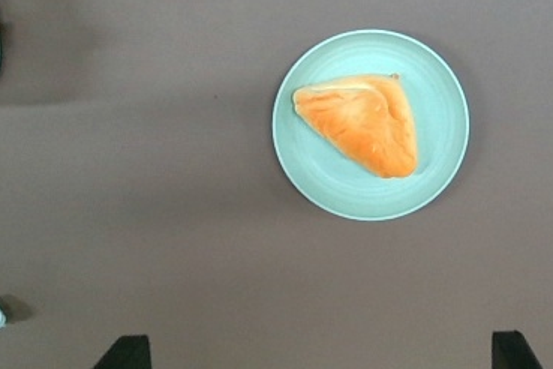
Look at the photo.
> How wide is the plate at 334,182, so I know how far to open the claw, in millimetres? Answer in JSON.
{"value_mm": 200}
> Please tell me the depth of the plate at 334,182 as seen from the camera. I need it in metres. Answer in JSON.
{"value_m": 0.616}
